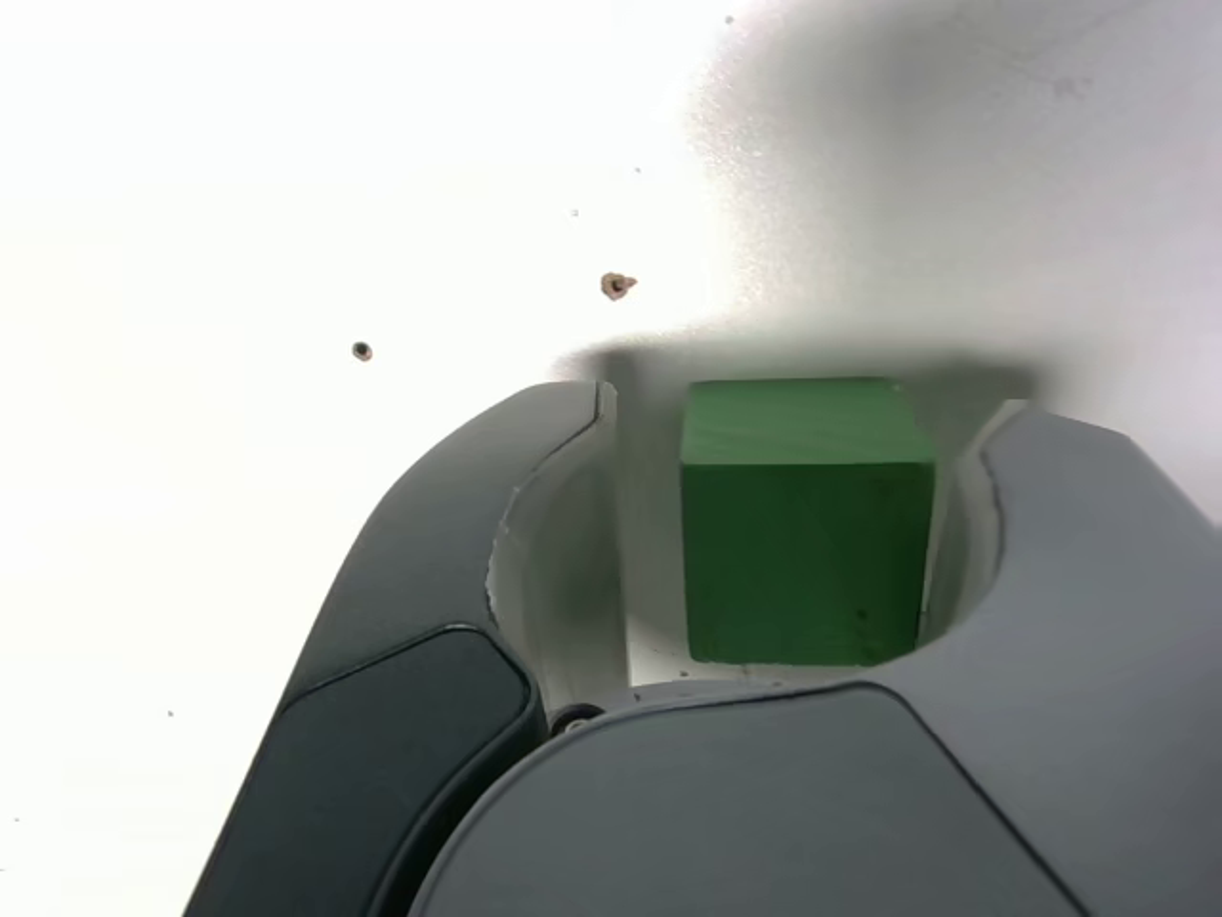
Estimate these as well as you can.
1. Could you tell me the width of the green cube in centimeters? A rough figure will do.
4 cm
